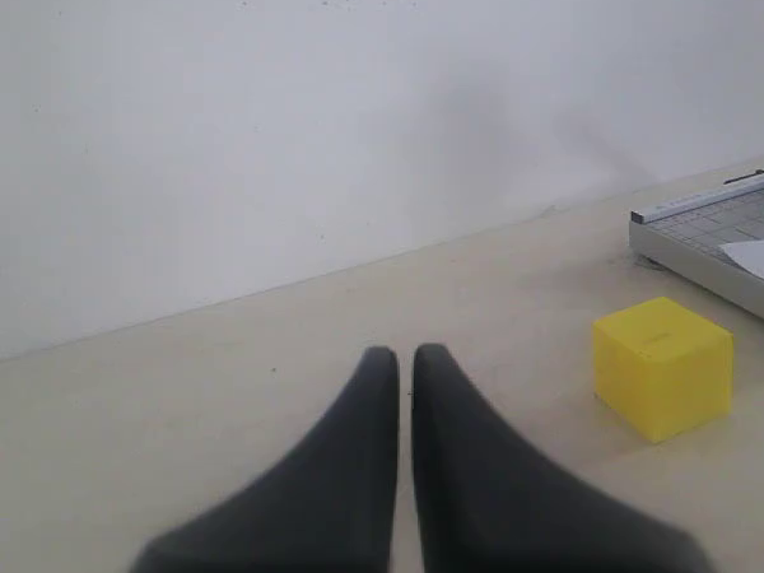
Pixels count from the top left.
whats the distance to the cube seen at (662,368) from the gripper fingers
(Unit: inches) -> About 11.9 inches from the cube seen at (662,368).
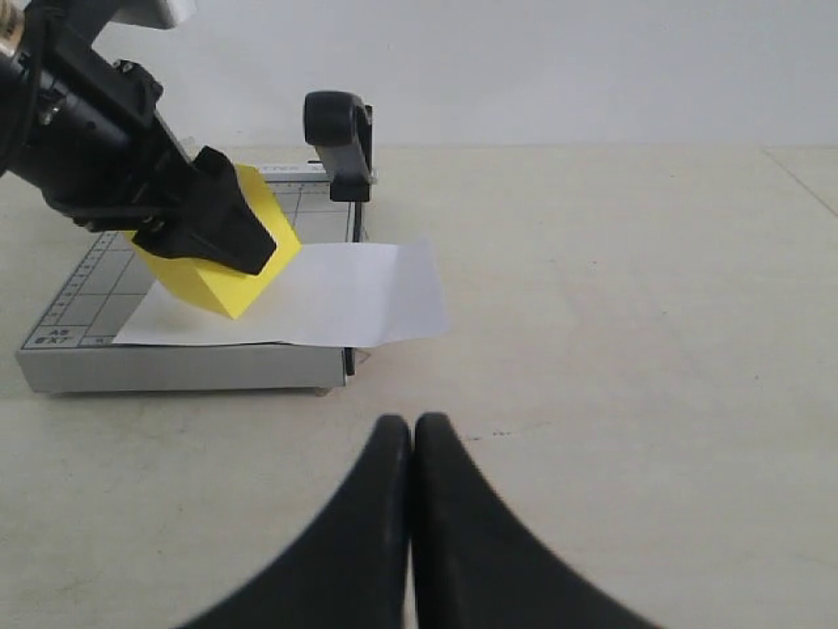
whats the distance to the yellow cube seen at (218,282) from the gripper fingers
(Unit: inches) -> About 9.9 inches from the yellow cube seen at (218,282).
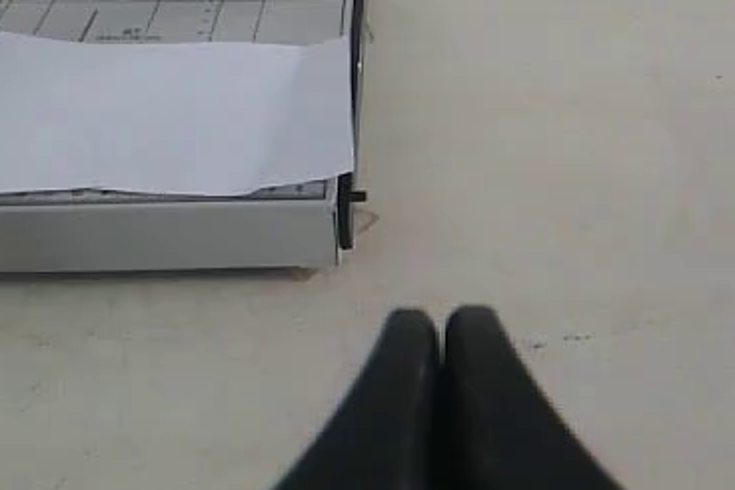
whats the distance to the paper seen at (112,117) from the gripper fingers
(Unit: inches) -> About 12.3 inches from the paper seen at (112,117).
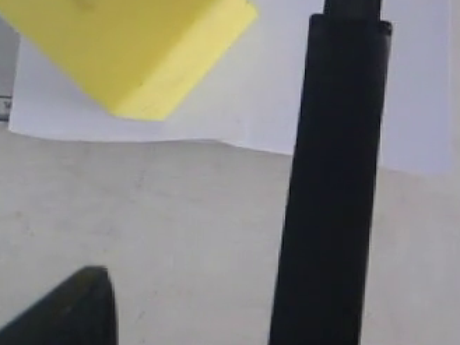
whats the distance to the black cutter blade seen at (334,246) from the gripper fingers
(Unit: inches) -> About 1.0 inches from the black cutter blade seen at (334,246).
